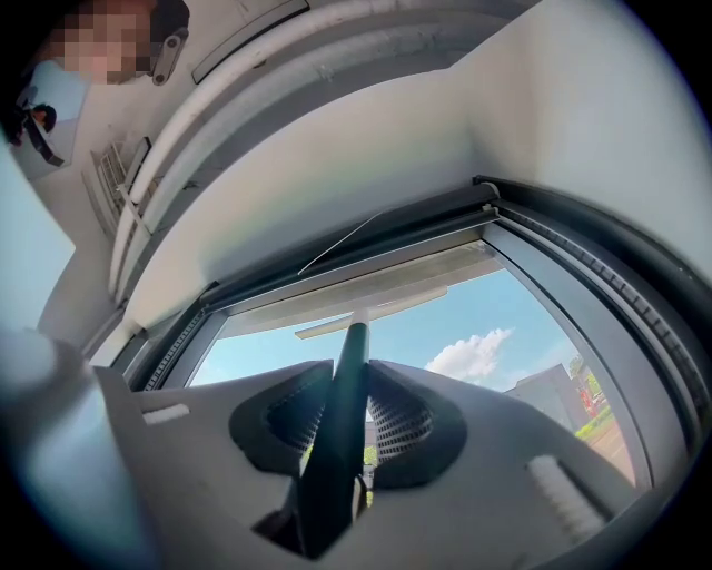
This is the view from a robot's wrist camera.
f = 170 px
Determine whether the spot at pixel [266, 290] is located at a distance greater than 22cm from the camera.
Yes
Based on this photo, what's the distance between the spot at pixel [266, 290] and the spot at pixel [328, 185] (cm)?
They're about 26.9cm apart.
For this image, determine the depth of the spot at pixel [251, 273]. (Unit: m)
About 0.379m.
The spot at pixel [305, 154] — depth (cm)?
I'd say 30.2cm.
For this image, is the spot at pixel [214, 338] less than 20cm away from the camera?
No
